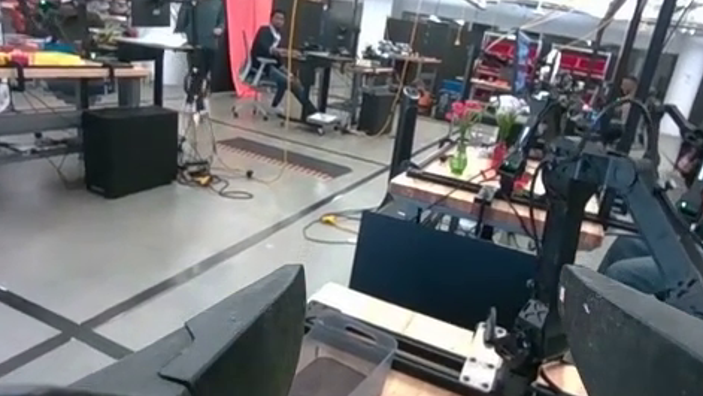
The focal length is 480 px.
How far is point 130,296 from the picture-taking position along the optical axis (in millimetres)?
2454

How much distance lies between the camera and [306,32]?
5417 mm

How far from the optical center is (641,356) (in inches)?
2.85

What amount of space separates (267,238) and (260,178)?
1205mm

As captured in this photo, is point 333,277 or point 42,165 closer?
point 333,277

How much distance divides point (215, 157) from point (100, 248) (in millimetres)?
2022

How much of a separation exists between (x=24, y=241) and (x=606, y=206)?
2.979m

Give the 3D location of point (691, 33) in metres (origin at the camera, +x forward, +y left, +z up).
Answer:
(4.263, -3.198, 1.549)

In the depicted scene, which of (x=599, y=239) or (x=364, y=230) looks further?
(x=364, y=230)

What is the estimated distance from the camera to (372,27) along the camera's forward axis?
536.3cm

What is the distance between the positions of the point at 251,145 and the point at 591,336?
5.387 meters

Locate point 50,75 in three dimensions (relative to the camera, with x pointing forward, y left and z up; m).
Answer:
(2.990, 1.762, 0.718)

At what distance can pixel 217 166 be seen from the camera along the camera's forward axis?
4.516m

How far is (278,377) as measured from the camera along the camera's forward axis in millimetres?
89

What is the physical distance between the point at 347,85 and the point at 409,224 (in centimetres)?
427.0

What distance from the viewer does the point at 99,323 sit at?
2.224m

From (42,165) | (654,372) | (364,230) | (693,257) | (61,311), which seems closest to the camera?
(654,372)

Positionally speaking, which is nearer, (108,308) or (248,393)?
(248,393)

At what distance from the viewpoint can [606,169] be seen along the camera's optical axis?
0.565m

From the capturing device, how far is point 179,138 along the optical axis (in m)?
4.169

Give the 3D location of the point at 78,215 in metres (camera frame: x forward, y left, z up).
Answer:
(3.204, 1.722, -0.115)

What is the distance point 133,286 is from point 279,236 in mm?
1018

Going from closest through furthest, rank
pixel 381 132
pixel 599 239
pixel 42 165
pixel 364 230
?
1. pixel 599 239
2. pixel 364 230
3. pixel 42 165
4. pixel 381 132
